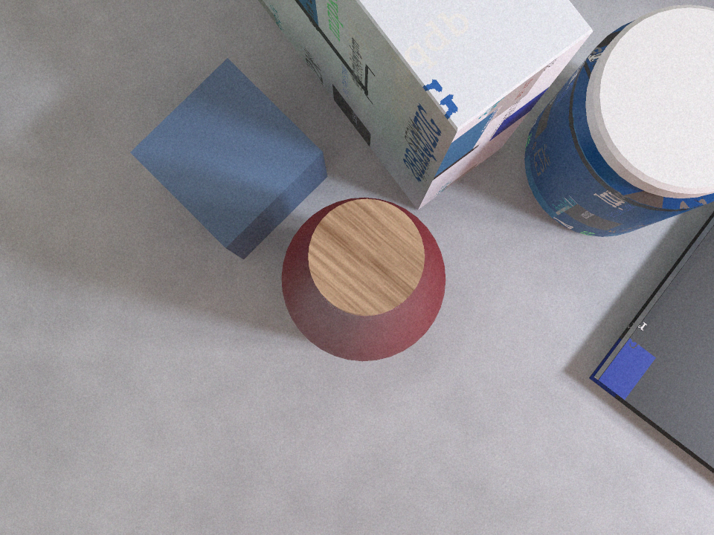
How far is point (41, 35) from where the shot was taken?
1.516ft

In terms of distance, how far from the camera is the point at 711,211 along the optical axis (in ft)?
1.493

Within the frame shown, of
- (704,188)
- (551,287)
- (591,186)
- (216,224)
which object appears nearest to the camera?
(704,188)

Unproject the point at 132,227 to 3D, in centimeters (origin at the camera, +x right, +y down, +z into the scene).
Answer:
(-11.9, -2.1, 45.4)

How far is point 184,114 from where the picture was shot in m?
0.395

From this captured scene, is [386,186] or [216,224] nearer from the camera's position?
[216,224]

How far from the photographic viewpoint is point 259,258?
453mm

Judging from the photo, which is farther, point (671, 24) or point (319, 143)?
point (319, 143)

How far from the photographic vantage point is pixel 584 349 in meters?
0.450

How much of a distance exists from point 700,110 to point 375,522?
254mm

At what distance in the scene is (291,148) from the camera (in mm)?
394

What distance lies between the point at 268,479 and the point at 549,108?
0.764 feet

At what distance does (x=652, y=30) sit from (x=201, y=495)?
0.306 metres

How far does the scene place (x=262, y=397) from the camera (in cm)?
44.8

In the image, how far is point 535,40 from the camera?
0.912ft

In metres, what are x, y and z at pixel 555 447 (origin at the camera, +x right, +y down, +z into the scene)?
(0.103, 0.093, 0.446)

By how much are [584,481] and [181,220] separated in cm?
25.1
